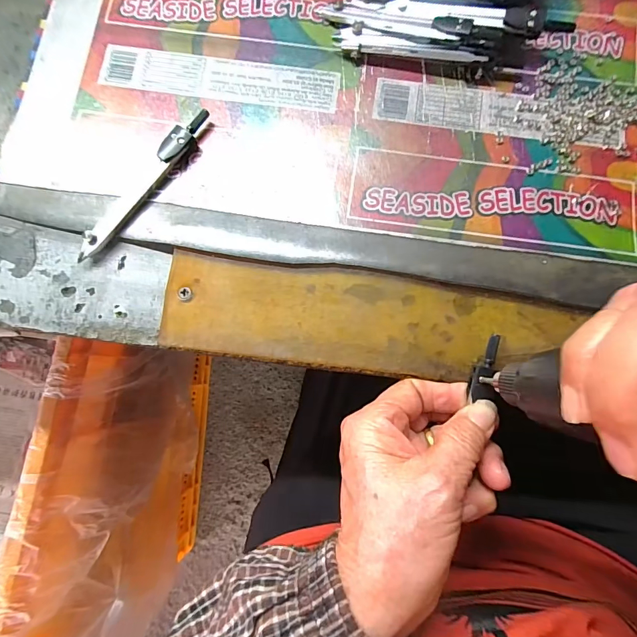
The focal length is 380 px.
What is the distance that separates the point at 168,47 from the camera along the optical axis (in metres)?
0.247

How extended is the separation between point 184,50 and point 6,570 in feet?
1.378

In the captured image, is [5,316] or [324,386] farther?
[324,386]

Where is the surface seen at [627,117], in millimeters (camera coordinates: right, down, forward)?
(191, -124, 233)

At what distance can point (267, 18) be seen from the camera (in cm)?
25.0

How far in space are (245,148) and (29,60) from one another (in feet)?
0.513

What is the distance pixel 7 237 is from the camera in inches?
9.11

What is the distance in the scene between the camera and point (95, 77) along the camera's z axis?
0.799 ft

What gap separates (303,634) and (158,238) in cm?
20.9

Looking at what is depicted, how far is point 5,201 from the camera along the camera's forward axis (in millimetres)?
233

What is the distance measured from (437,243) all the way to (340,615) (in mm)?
186

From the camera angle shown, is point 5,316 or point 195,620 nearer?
point 195,620

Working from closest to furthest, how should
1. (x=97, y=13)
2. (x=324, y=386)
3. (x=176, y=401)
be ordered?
(x=97, y=13) → (x=324, y=386) → (x=176, y=401)

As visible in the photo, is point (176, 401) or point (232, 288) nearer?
point (232, 288)

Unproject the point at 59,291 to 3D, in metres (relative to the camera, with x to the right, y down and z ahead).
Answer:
(-0.155, -0.016, 0.225)

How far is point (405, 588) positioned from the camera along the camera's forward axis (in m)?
0.150

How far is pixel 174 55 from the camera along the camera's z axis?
247mm

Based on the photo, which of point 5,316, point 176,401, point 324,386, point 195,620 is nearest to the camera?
point 195,620

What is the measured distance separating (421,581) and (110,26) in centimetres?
36.0

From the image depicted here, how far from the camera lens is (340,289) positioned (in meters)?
0.221

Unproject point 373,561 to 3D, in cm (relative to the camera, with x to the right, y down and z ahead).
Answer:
(2.2, 9.9, 15.4)

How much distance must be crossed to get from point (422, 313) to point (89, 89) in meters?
0.255

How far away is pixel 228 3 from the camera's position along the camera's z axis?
9.89 inches
